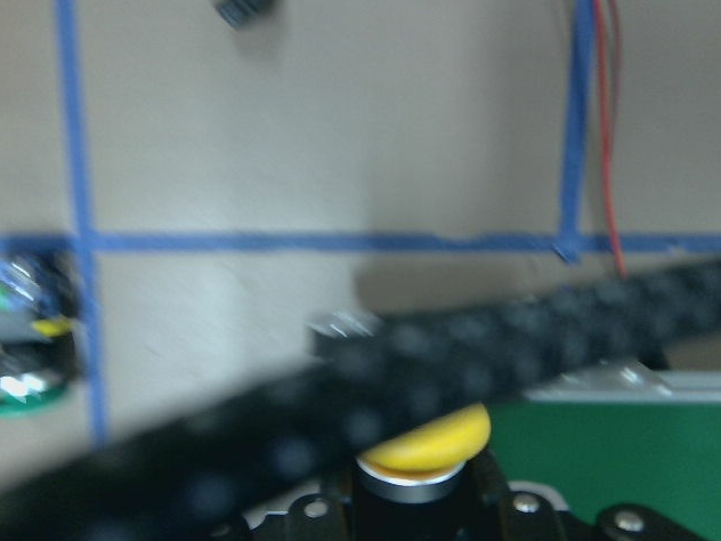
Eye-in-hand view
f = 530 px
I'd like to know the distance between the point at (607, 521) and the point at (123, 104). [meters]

They're about 0.256 meters apart.

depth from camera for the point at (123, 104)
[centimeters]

Roughly 25.5 centimeters from the viewpoint.

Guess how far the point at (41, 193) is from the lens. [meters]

Estimated at 0.265 meters.

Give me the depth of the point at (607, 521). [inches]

The depth is 4.1 inches.

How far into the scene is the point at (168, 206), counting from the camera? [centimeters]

The camera is 26.3 centimeters from the point at (168, 206).

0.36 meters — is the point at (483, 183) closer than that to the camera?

Yep.

